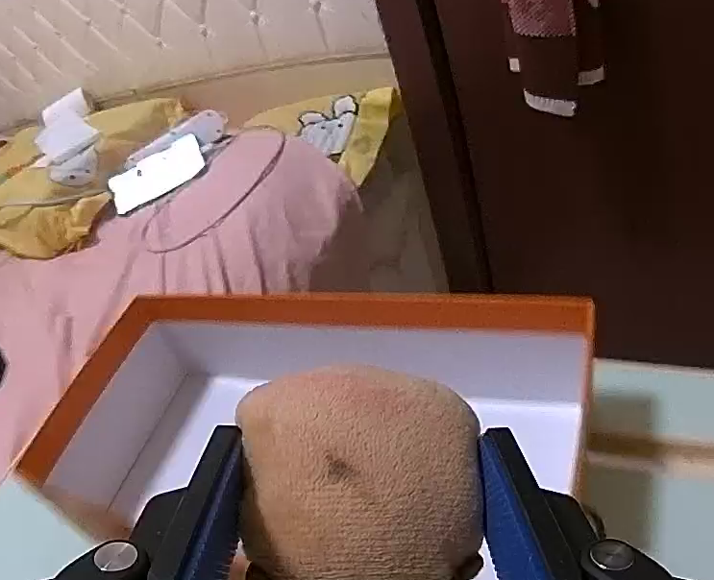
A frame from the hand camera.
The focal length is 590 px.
Prompt: closer one? the spot at pixel <382, 134> / the spot at pixel <19, 64>
Response: spot at pixel <382, 134>

Prompt: Could you estimate how far the spot at pixel <382, 277> is from the camera? [cm]
Response: 82.2

Prompt: So how far is the spot at pixel <382, 134> from the spot at pixel <467, 561>? [cm]
Response: 73.4

Prompt: I'd like the distance from the camera to the spot at pixel <467, 561>. [cm]
Response: 10.4

Prompt: The spot at pixel <273, 193> and the spot at pixel <654, 434>: which is further from the camera?
Response: spot at pixel <273, 193>

Prompt: Looking at this photo, what's the depth of the spot at pixel <674, 493>? [cm]
Response: 20.8

Prompt: Distance between the spot at pixel <273, 193> and the spot at pixel <654, 434> please
[cm]
Response: 55.3

